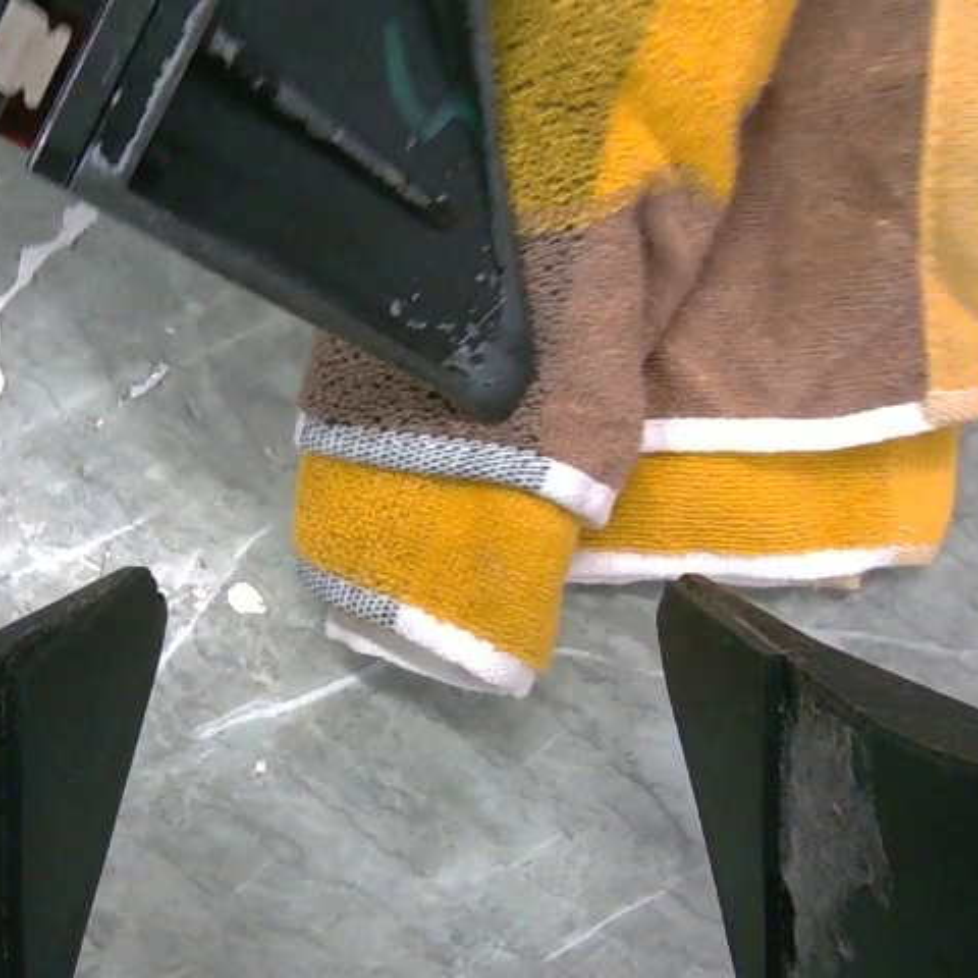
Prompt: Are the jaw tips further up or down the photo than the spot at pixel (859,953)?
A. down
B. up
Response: B. up

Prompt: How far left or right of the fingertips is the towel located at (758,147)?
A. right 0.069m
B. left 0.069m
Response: A. right 0.069m

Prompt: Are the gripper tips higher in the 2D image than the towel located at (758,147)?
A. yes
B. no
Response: B. no

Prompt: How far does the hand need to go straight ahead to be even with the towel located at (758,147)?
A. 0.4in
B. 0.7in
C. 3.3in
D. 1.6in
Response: C. 3.3in

